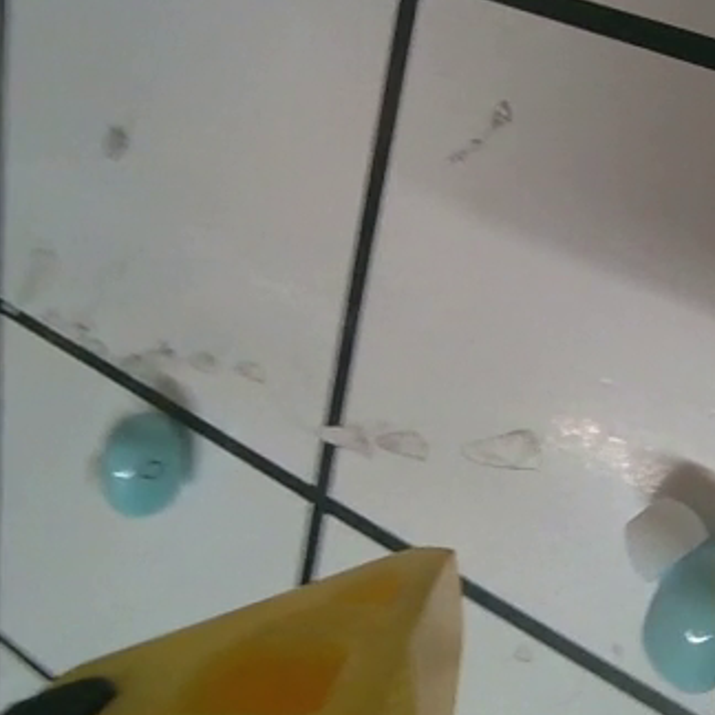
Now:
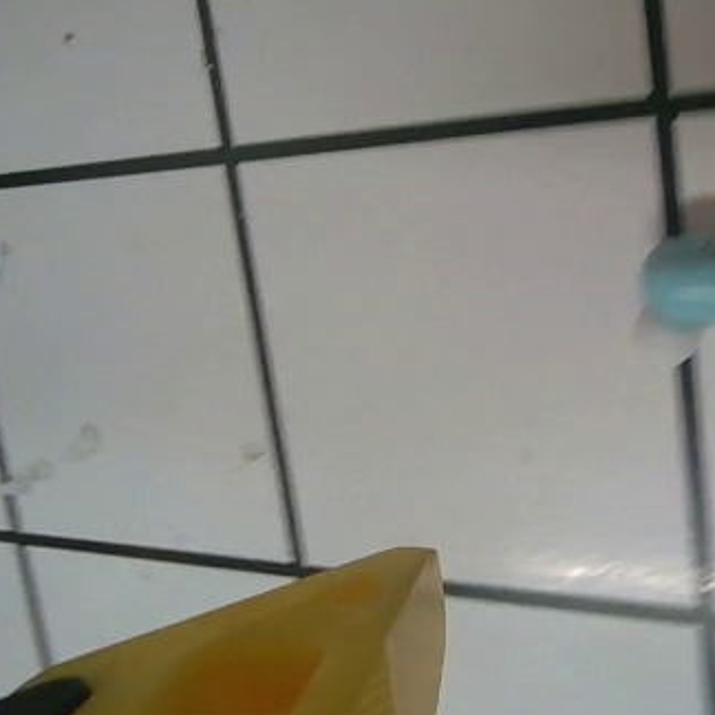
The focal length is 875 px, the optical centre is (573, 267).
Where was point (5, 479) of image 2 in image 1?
[332, 423]
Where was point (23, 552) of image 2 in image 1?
[318, 518]
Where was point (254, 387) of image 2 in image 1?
out of view
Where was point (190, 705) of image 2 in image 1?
on the gripper
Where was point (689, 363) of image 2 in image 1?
out of view
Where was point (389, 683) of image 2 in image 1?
on the gripper
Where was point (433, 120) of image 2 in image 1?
out of view
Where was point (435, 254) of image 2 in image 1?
out of view
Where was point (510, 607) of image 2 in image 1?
out of view
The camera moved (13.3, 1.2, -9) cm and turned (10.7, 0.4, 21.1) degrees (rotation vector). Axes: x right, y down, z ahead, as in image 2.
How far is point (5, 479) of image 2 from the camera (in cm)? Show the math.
Same point in image 1: (332, 423)
Lens distortion: too large to triangulate
Depth ≈ 24.4 cm
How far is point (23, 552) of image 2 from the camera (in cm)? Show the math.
Same point in image 1: (318, 518)
Lens distortion: too large to triangulate
Depth ≈ 24.7 cm
